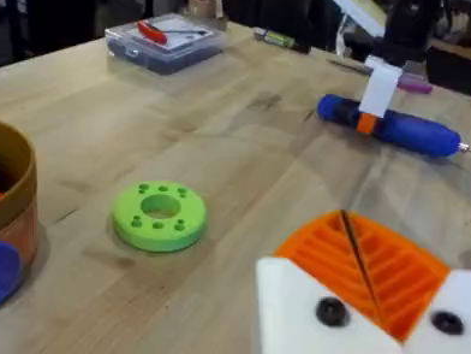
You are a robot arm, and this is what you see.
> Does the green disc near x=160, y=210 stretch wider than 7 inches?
no
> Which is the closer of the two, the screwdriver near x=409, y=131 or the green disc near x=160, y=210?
the green disc
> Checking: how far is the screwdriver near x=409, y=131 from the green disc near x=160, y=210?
38.2 centimetres
